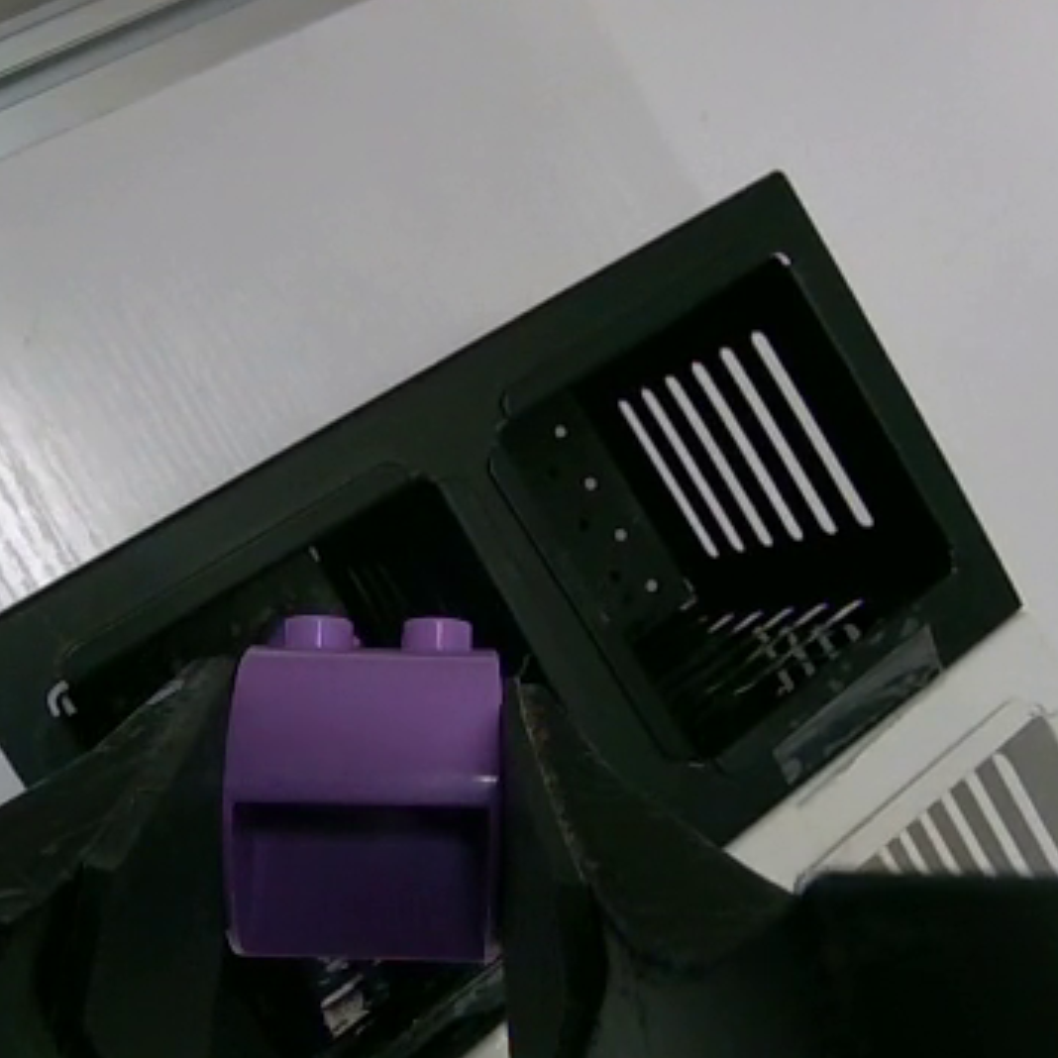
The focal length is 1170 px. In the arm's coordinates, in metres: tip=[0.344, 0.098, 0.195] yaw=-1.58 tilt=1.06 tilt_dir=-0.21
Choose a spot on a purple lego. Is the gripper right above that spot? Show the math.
Purple lego: pixel (364, 753)
Going straight down, the gripper lands at: (365, 702)
Offset right in the image ≈ -0.005 m
Offset up in the image ≈ -0.006 m
Image right, in the arm's axes = (cos(yaw), sin(yaw)) = (cos(-1.58), sin(-1.58)) = (-0.009, -1.000)
Image up, in the arm's axes = (-sin(yaw), cos(yaw)) = (1.000, -0.009)
Move = offset right × image right + offset up × image up = -0.005 × (-0.009, -1.000) + (-0.006) × (1.000, -0.009) = (-0.006, 0.005) m
Target = tip + move = (0.344, 0.098) + (-0.006, 0.005) = (0.338, 0.103) m
Distance to move = √((-0.006)² + 0.005²) = 0.008 m
Lined up (within 0.02 m)? 0.008 < 0.02, so yes
